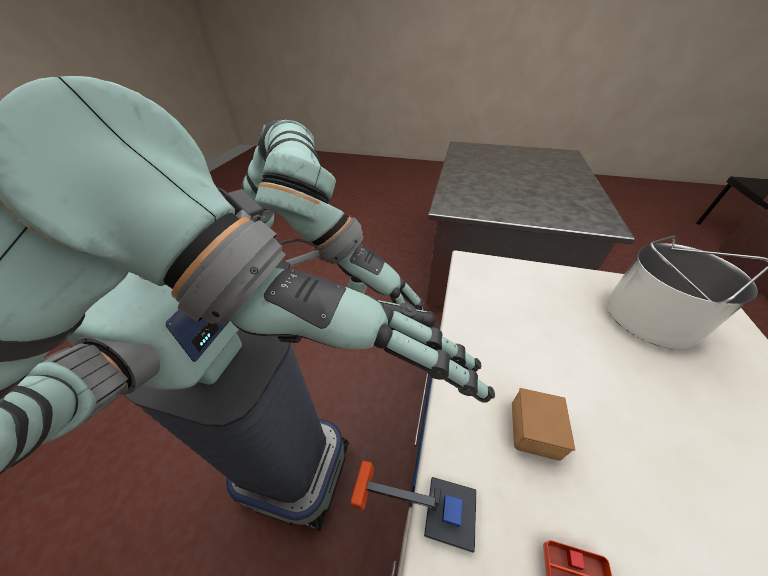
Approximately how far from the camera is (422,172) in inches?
170.92

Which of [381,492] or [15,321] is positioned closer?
[15,321]

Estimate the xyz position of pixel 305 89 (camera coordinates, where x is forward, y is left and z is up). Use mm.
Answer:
(4469, 1183, 2992)

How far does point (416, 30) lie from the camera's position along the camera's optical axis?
369.5 cm

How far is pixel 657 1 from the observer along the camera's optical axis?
306.2 cm

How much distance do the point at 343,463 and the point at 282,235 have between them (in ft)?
7.761

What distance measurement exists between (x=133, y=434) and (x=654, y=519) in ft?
7.468

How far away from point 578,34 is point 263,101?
435.9 cm

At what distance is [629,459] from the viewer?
2.552 ft

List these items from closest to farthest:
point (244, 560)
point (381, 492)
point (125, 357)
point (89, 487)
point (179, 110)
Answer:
point (125, 357) < point (381, 492) < point (244, 560) < point (89, 487) < point (179, 110)

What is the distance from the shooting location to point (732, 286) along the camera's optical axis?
3.241 feet

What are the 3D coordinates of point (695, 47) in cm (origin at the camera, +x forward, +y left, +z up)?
(320.4, -336.6, 259.9)

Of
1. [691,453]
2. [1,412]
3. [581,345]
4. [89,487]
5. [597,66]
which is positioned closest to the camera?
[1,412]

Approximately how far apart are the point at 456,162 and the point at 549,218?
951 millimetres

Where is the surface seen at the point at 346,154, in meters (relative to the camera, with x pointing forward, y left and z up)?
(4.921, 0.622, 2.216)

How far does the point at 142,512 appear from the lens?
1405 millimetres

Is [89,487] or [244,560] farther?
[89,487]

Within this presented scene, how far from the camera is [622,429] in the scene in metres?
0.833

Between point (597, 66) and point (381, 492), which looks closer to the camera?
point (381, 492)

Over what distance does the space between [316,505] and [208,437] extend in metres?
0.664

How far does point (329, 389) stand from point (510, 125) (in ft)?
13.837

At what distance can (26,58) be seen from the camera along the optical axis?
2.666 metres

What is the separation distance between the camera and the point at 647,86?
11.485 ft
